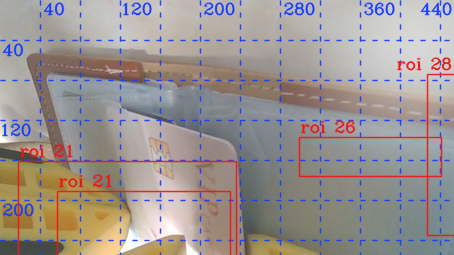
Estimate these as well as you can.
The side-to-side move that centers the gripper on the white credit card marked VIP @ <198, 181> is 0.5 centimetres to the left.
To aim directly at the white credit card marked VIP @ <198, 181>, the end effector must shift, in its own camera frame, up.
